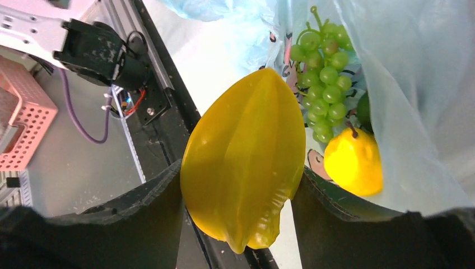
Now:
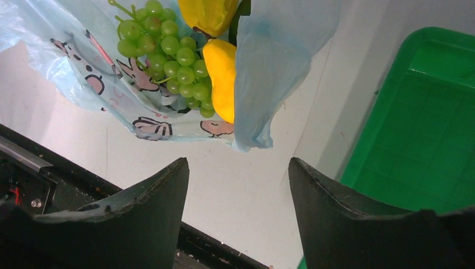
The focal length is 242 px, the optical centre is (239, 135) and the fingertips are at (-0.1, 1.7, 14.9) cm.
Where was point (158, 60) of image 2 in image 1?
[311, 78]
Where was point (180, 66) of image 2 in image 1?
[322, 98]
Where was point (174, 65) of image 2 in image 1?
[319, 92]
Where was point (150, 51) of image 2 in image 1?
[311, 67]
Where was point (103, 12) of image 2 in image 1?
[307, 16]
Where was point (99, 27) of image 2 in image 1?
[297, 25]
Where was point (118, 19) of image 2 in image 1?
[307, 26]
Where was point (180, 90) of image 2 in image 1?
[309, 112]
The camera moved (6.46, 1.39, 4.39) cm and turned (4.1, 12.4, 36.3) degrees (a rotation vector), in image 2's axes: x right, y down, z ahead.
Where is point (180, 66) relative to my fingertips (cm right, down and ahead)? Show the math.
In image 1: (322, 98)
Lens distortion: small
Without the rotation = (322, 98) rotated by (-4.1, -12.4, -36.3) degrees = (239, 91)
Disparity in x = 239 - 180 = 59 px
Pixels from centre = 239 - 239 = 0 px
Depth = (focal length × move right - pixels from centre × move ahead) / disparity = (242 × 6.46 - 0 × 4.39) / 59 = (1563.32 - 0) / 59 = 1563.32 / 59 = 26.5 cm
Right of the camera = (x - centre x) × depth / focal length = (180 - 239) × 26.5 / 242 = -6.5 cm
Down from the camera = (y - centre y) × depth / focal length = (66 - 135) × 26.5 / 242 = -7.6 cm
Offset = (right, down, depth) - fingertips = (-6.5, -7.6, 26.5) - (-0.1, 1.7, 14.9) = (-6.4, -9.3, 11.6) cm
Is that point where the fingertips would close? no
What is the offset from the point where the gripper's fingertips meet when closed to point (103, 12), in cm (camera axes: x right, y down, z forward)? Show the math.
In image 1: (307, 16)
Lens distortion: small
Without the rotation = (307, 16) rotated by (-4.1, -12.4, -36.3) degrees = (181, 36)
Disparity in x = 181 - 103 = 78 px
Pixels from centre = 181 - 239 = -58 px
Depth = (focal length × move right - pixels from centre × move ahead) / disparity = (242 × 6.46 - (-58) × 4.39) / 78 = (1563.32 - (-254.62)) / 78 = 1817.94 / 78 = 23.3 cm
Right of the camera ≈ -13.3 cm
Down from the camera ≈ -12.0 cm
Offset = (right, down, depth) - fingertips = (-13.3, -12.0, 23.3) - (-0.1, 1.7, 14.9) = (-13.2, -13.7, 8.4) cm
Is that point where the fingertips would close? no
